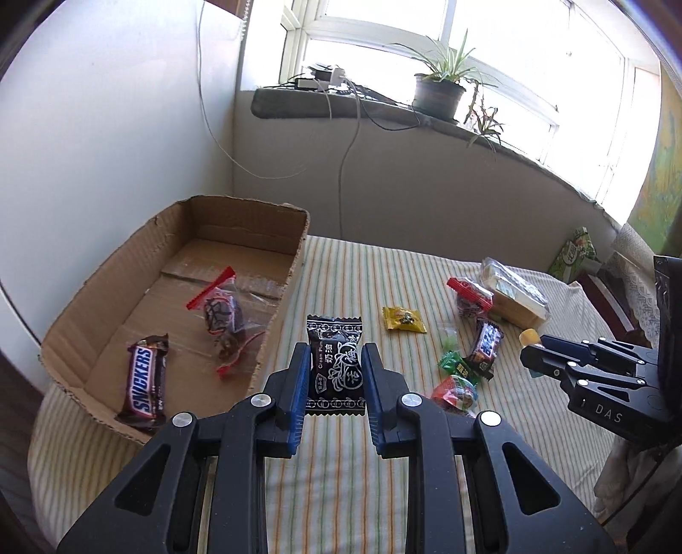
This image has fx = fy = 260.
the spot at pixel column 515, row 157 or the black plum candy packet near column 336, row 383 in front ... the black plum candy packet near column 336, row 383
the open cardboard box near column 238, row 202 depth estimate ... 11.1 in
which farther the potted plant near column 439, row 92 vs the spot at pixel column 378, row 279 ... the potted plant near column 439, row 92
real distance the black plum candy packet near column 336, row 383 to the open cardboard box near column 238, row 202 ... 9.8 in
